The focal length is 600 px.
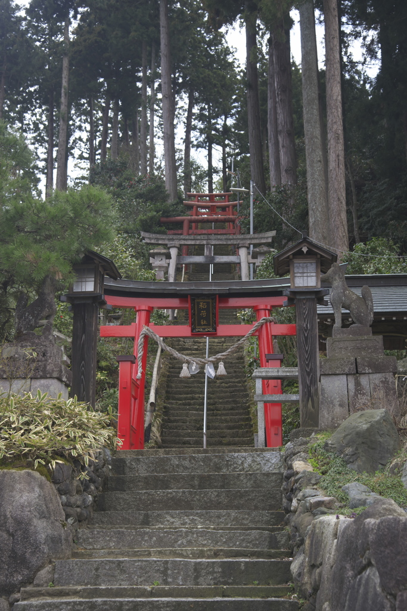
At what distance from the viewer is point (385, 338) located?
1116 cm

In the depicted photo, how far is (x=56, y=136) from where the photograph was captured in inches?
1319

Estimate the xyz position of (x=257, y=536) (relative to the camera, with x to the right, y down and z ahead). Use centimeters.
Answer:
(43, 187, 485)

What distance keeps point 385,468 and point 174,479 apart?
226 centimetres

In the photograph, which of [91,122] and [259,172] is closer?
[259,172]

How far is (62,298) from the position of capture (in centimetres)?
730

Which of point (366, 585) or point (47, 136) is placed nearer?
point (366, 585)

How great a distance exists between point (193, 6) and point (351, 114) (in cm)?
1262

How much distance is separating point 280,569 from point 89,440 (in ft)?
6.32

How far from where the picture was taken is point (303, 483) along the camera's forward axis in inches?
190

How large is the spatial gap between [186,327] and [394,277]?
405 centimetres

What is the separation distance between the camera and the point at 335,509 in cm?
414

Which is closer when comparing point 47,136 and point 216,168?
point 47,136

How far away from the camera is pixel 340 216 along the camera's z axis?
1527 centimetres

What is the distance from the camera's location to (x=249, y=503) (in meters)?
5.55

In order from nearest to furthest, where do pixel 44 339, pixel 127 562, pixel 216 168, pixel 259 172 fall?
pixel 127 562
pixel 44 339
pixel 259 172
pixel 216 168

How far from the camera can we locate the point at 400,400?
620 centimetres

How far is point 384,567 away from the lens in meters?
2.78

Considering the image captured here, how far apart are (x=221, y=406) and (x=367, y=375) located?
630 centimetres

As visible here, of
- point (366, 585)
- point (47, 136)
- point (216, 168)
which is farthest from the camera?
point (216, 168)

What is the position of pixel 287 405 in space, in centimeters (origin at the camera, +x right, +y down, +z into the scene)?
(162, 192, 1151)

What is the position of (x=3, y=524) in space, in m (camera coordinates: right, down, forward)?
(-1.49, 1.64, 4.47)

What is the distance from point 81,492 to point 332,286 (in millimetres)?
3462
